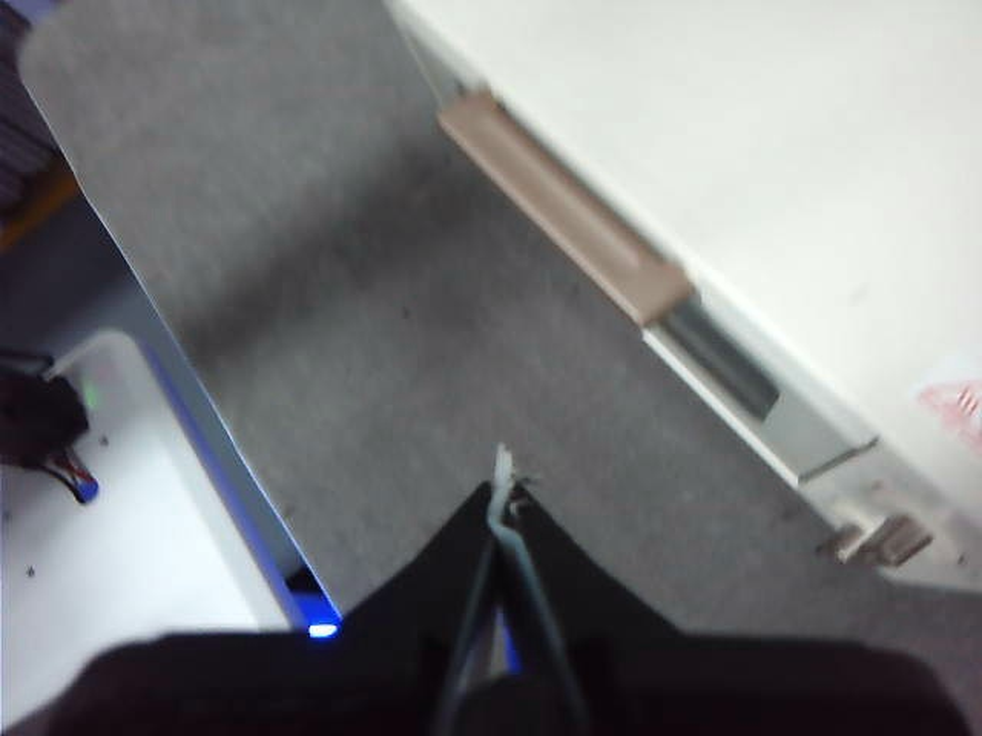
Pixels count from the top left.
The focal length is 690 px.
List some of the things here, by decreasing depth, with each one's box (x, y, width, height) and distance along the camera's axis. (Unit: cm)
black electronic device: [0, 348, 98, 155], 47.9 cm
white plastic tray: [0, 331, 290, 397], 47.4 cm

